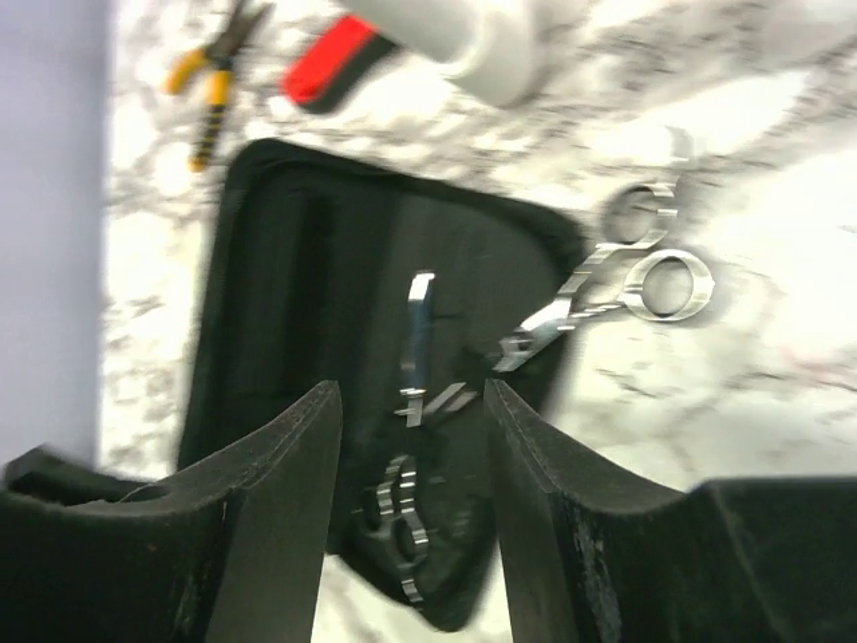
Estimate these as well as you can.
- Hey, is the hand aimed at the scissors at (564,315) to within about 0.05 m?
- No.
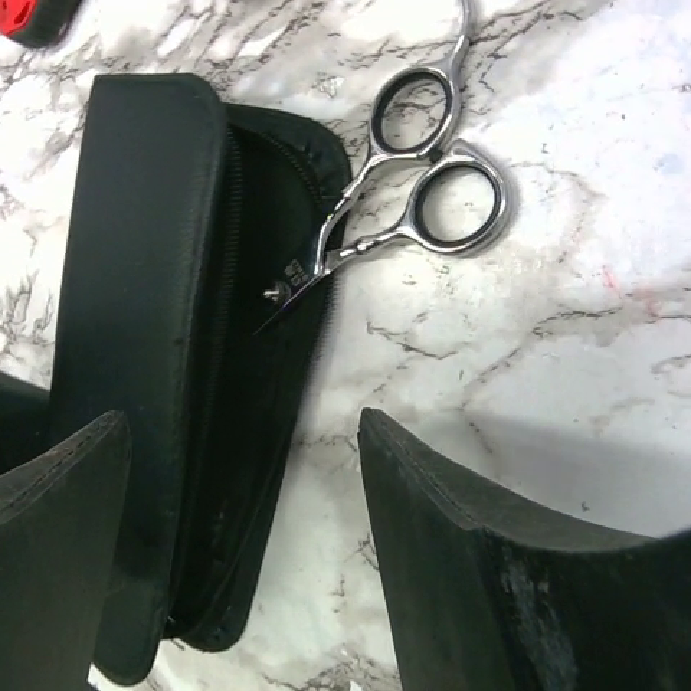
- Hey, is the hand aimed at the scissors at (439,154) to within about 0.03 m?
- No.
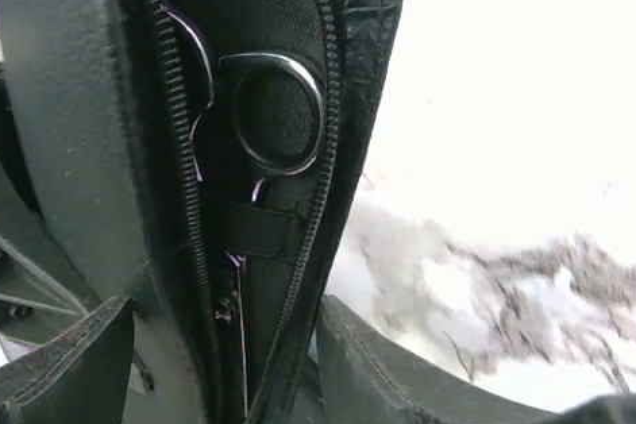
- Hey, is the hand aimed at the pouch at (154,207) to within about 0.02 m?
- No.
